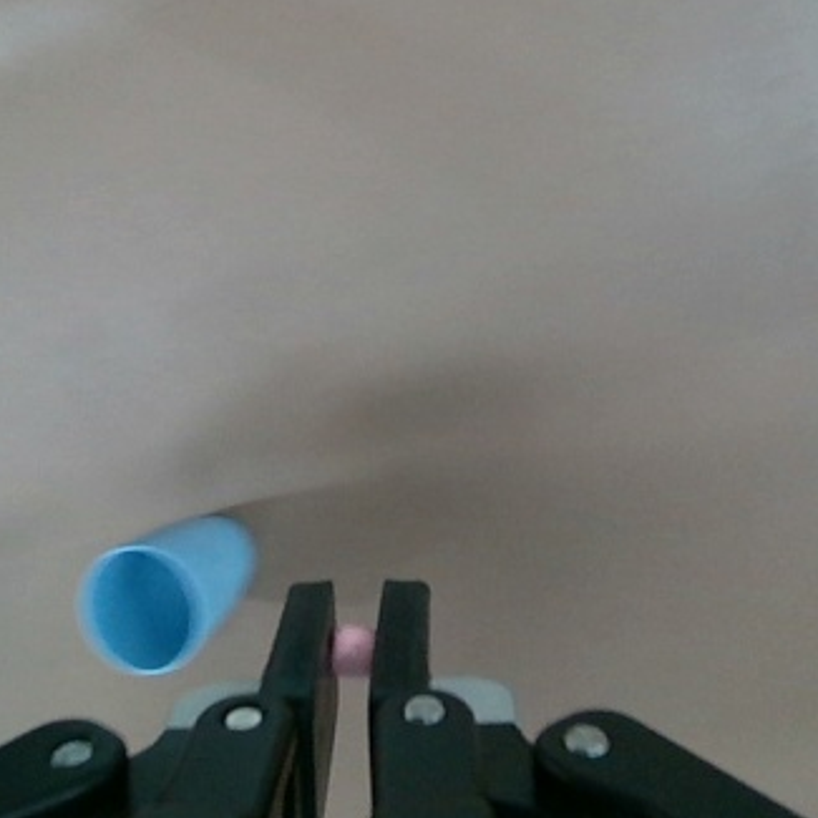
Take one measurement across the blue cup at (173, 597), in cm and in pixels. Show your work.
Real size ≈ 11.0 cm
Opposite edges: (84, 632), (253, 566)
Size in the image = √((253 - 84)² + (632 - 566)²) = 181 px
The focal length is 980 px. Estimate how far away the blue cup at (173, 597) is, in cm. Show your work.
Depth = focal length · real size / size in the image = 980 · 11.0 / 181 = 59.6 cm
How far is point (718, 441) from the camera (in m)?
0.58
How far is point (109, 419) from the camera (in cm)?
68.4
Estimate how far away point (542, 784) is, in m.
0.11
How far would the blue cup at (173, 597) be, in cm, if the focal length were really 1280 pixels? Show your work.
Depth = focal length · real size / size in the image = 1280 · 11.0 / 181 = 77.8 cm
